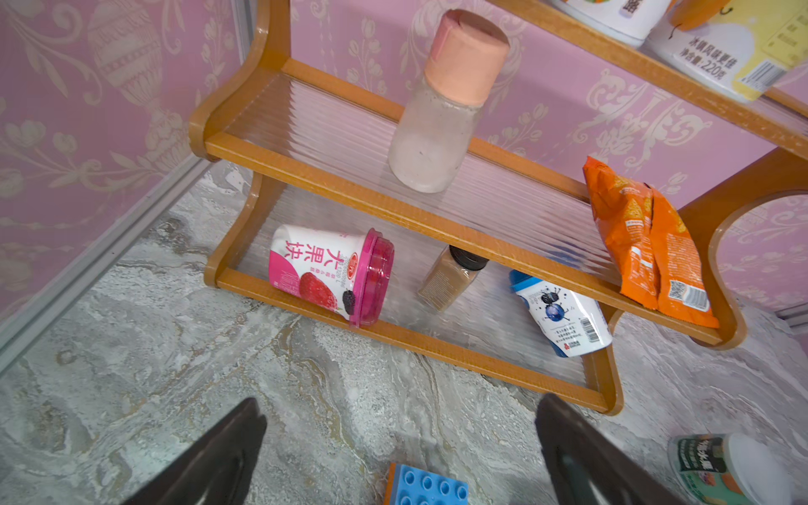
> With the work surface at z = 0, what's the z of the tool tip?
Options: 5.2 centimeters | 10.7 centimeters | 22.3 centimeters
22.3 centimeters
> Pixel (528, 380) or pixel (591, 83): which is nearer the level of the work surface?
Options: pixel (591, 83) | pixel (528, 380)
pixel (528, 380)
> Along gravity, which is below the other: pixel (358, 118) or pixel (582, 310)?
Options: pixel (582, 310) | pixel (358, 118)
pixel (582, 310)
